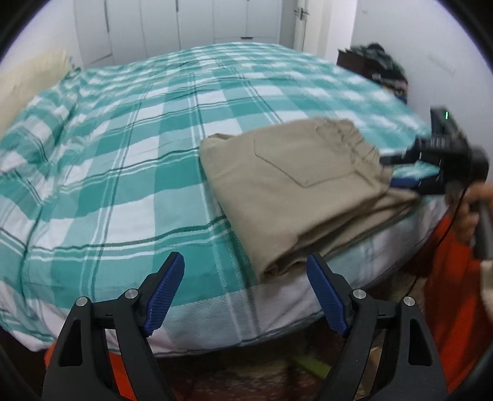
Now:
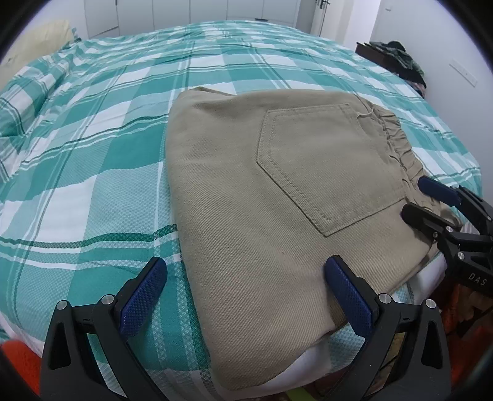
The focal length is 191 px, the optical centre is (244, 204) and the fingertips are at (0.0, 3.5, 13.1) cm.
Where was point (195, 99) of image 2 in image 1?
[215, 143]
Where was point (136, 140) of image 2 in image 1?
[175, 168]
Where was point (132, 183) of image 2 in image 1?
[184, 197]
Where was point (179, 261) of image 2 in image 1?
[227, 233]
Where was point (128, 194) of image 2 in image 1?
[183, 204]
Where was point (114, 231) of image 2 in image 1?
[179, 227]
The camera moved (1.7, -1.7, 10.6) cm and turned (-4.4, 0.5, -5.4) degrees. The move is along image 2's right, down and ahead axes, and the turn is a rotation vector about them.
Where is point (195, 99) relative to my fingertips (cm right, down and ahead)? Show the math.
Match in image 1: (215, 143)
Lens distortion: too large to triangulate
Depth ≈ 14.7 cm
Right of the camera ≈ -4.3 cm
Down from the camera ≈ -9.3 cm
From the fingertips = (right, down, depth) − fingertips = (-4.3, -9.3, 14.7) − (0.0, 3.5, 13.1) = (-4.3, -12.8, 1.6) cm
Between the fingers? no
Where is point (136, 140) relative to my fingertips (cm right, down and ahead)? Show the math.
Match in image 1: (175, 168)
Lens distortion: too large to triangulate
Depth ≈ 18.6 cm
Right of the camera ≈ -12.5 cm
Down from the camera ≈ -7.4 cm
From the fingertips = (right, down, depth) − fingertips = (-12.5, -7.4, 18.6) − (0.0, 3.5, 13.1) = (-12.5, -10.9, 5.5) cm
Between the fingers? no
